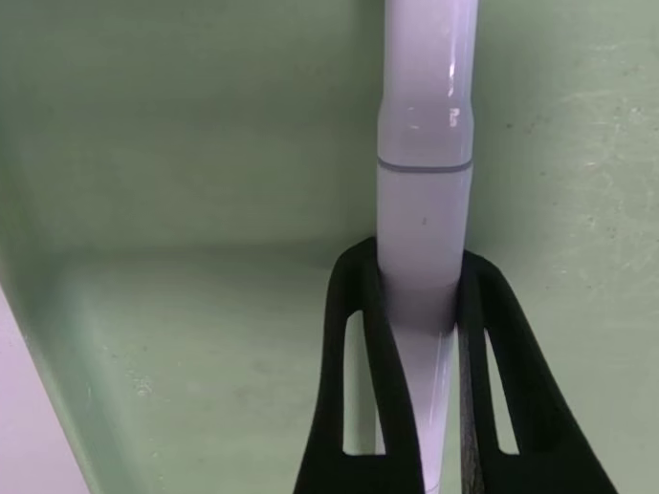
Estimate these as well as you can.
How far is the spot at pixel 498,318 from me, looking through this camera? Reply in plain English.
Maybe 0.103 m.
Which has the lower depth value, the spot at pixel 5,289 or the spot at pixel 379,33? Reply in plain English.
Closer: the spot at pixel 379,33
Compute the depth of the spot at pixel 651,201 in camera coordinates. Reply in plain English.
Depth: 0.115 m.
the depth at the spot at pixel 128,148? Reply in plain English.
The spot at pixel 128,148 sits about 0.115 m away.
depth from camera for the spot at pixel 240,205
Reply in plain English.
The camera is 0.120 m from the spot at pixel 240,205.
